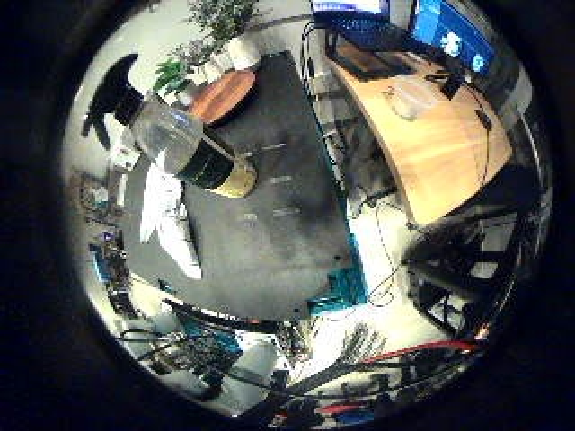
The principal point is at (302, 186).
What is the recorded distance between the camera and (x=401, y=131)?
27.6 cm

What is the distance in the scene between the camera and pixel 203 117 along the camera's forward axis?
304mm

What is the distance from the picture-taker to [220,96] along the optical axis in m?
0.32

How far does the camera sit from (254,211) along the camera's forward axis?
0.25 metres

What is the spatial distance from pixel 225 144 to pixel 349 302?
34.4 centimetres

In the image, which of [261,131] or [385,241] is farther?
[385,241]

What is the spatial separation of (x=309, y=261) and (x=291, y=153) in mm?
209

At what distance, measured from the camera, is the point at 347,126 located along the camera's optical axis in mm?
1109

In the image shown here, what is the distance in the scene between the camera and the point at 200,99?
13.42 inches

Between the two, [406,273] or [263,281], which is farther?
[406,273]

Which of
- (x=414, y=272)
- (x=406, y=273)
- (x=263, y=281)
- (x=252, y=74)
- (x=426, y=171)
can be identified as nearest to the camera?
(x=263, y=281)

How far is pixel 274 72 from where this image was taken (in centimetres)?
38.0

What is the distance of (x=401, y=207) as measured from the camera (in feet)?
3.12

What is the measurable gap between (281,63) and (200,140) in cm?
49.7

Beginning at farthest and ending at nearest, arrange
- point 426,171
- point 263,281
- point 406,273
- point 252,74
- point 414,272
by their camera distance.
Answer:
point 406,273 > point 414,272 > point 252,74 > point 426,171 > point 263,281

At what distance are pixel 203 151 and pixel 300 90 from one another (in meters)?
0.32

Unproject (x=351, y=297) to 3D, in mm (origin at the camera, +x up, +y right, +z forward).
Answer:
(-217, 83, 196)

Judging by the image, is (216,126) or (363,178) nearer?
(216,126)

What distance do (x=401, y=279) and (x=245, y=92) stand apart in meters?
1.49

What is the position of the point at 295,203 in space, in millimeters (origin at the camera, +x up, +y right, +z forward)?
(-39, -21, 243)

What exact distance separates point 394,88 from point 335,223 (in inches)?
13.66

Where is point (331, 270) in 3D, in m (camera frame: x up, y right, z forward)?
(-0.152, 0.042, 0.203)

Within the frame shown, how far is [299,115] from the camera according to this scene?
0.992ft
